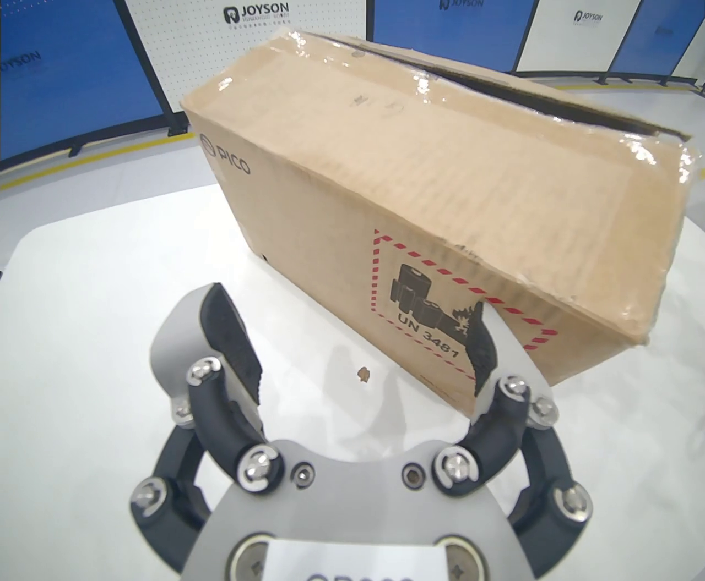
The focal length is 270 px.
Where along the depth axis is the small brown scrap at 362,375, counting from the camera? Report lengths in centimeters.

24.2 cm

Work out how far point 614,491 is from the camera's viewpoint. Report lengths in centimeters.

18.5 cm

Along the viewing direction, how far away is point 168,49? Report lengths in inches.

58.3 in

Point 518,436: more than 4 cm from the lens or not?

Yes

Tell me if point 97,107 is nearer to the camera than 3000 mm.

Yes

